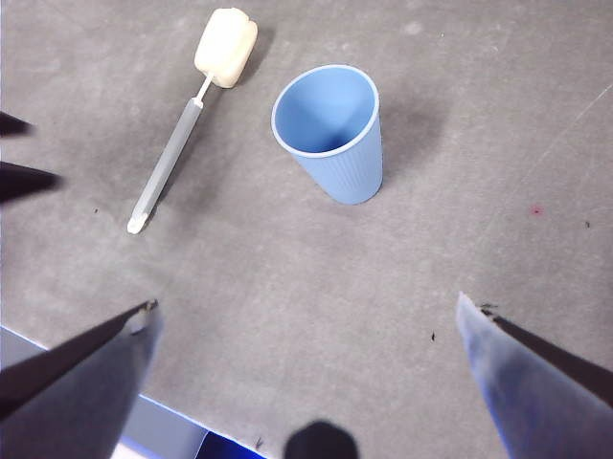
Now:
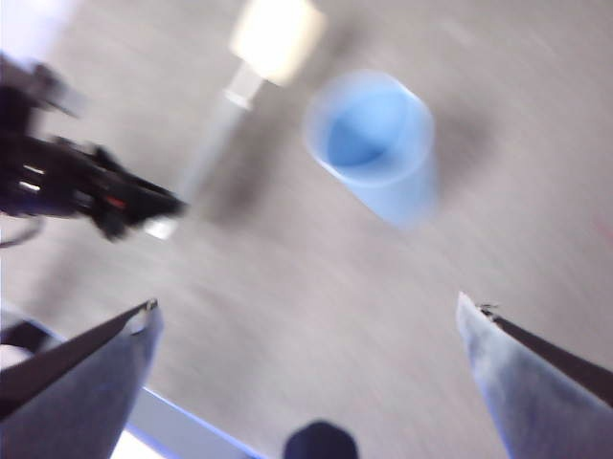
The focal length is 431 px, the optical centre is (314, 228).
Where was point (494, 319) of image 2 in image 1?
on the gripper
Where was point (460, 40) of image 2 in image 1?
[407, 29]
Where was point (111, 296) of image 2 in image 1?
[51, 278]
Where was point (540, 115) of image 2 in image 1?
[479, 101]
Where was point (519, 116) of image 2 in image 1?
[460, 101]
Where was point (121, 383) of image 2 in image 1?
on the gripper
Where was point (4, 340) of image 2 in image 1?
out of view
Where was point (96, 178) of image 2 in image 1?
moved
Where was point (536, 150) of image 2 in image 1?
[475, 133]
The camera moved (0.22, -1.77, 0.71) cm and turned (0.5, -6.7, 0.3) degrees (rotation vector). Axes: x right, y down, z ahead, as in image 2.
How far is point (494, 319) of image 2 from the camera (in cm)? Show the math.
In image 1: it moves with the camera, so can't triangulate
Estimated depth ≈ 11.7 cm
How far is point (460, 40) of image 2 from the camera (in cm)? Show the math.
In image 1: (407, 29)
Lens distortion: small
With the camera's turn undone = (407, 29) rotated by (-0.5, 6.7, -0.3) degrees = (460, 26)
Disparity in y = 26 - 40 = -14 px
Pixels from centre = 26 - 228 = -202 px
Depth = (focal length · move down - pixels from centre · move ahead) / disparity = (431 · (-1.77) - (-202) · 0.71) / (-14) = (-762.87 - (-143.42)) / (-14) = -619.45 / (-14) = 44.2 cm
